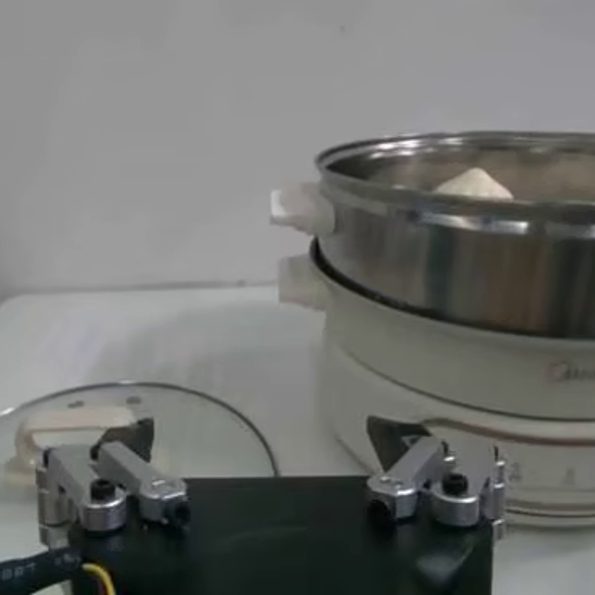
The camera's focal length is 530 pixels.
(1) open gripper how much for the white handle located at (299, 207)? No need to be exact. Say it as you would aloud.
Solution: forty-five millimetres
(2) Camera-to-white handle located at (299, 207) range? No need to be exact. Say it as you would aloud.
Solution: three hundred seventy-four millimetres
